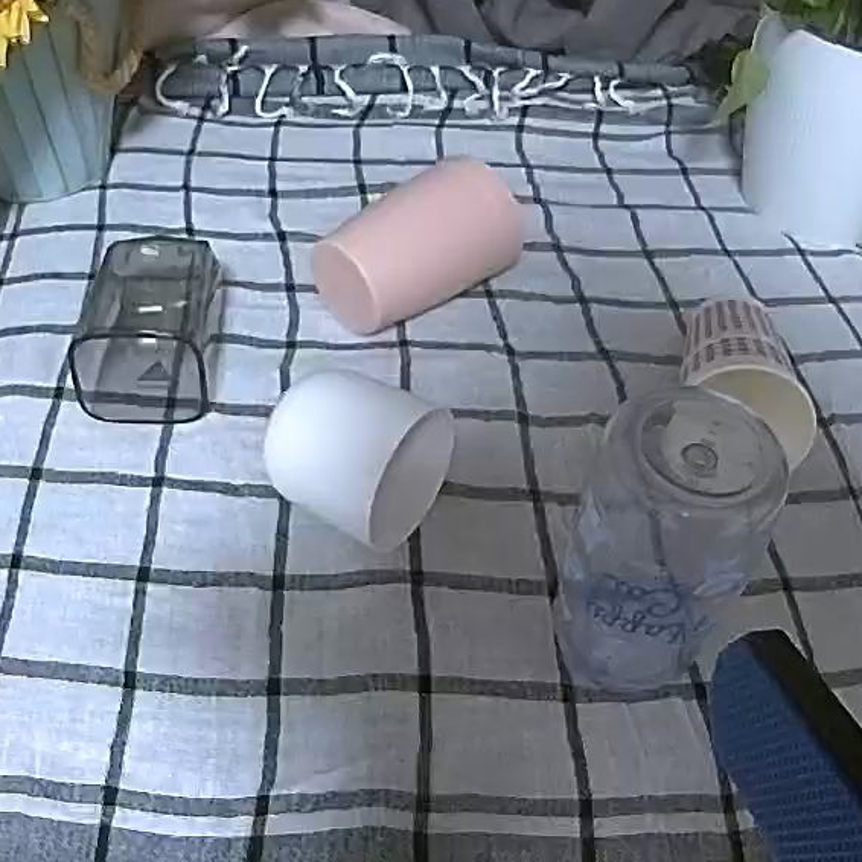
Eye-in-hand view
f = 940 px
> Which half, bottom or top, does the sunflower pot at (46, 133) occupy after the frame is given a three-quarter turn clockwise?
bottom
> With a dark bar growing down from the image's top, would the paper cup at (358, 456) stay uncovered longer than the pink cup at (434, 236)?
yes
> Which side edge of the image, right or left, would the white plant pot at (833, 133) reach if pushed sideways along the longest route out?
left
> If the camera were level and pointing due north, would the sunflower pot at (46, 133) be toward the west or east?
west
